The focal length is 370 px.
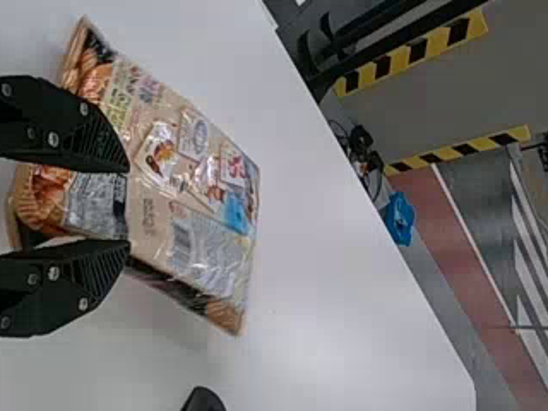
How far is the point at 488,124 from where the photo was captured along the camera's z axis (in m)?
2.03

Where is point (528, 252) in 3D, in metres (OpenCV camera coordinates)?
(4.013, 0.747, 6.165)

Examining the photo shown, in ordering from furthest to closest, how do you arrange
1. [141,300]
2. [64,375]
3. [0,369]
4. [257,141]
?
1. [257,141]
2. [141,300]
3. [64,375]
4. [0,369]

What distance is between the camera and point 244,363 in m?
0.38

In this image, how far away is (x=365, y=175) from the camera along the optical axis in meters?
2.17

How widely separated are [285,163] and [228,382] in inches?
10.57

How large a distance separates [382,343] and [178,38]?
1.721 ft

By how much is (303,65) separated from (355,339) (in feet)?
5.84

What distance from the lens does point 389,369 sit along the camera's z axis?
0.60m

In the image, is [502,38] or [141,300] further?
[502,38]

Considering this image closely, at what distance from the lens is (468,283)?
3.71m

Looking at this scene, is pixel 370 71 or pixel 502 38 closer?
pixel 502 38

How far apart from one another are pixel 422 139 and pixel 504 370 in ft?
10.24

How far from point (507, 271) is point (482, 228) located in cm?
97.3

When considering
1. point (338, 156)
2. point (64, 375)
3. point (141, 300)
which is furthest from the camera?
point (338, 156)

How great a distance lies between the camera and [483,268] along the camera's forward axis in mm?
4112

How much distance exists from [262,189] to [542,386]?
19.635ft

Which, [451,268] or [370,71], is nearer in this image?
[370,71]

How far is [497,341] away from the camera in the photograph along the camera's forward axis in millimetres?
4004

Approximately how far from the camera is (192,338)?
33.8 cm

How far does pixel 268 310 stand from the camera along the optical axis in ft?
1.37

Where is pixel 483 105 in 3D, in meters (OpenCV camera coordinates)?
(1.073, -0.516, 1.980)

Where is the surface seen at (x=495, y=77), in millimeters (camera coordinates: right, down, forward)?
(1075, -623, 1878)
